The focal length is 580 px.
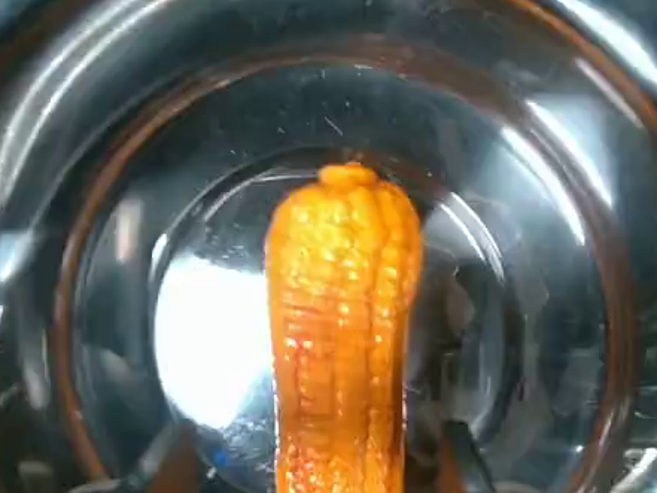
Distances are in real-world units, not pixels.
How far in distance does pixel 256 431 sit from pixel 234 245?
6.2cm

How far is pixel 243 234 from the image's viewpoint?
0.635 ft

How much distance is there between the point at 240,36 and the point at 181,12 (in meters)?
0.019

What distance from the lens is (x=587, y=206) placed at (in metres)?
0.207

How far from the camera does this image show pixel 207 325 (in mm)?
193

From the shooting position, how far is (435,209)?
0.187 meters

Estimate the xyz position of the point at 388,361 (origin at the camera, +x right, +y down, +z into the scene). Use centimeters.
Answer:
(1.6, 3.0, 15.1)

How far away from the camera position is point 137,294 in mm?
195

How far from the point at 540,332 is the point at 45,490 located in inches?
6.93

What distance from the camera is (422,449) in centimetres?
18.0

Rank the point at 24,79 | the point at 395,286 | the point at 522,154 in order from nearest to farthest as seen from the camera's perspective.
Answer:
the point at 395,286
the point at 24,79
the point at 522,154

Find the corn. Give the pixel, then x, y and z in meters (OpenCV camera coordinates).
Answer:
[341, 368], at (0.004, 0.031, 0.149)

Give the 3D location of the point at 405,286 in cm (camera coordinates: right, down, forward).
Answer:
(2.1, 1.1, 15.3)

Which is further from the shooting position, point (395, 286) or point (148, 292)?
point (148, 292)

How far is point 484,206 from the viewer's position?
0.650ft

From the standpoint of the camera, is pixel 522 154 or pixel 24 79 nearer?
pixel 24 79

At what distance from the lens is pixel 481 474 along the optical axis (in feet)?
0.379

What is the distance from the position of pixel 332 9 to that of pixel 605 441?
0.201 meters
